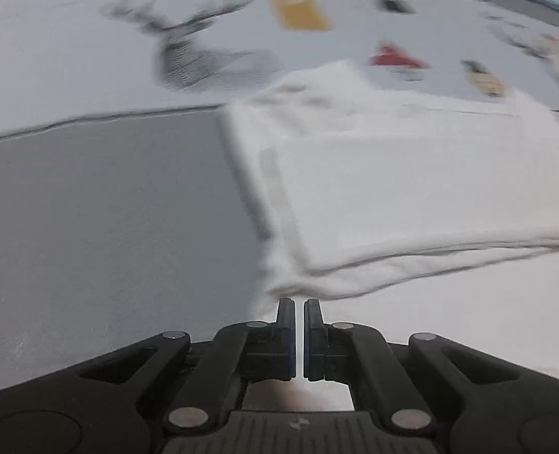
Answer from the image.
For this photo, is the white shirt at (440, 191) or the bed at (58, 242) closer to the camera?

The bed

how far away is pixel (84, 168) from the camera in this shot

10.8 inches

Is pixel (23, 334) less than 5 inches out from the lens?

No

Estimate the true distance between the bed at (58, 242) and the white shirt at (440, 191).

12.4 inches

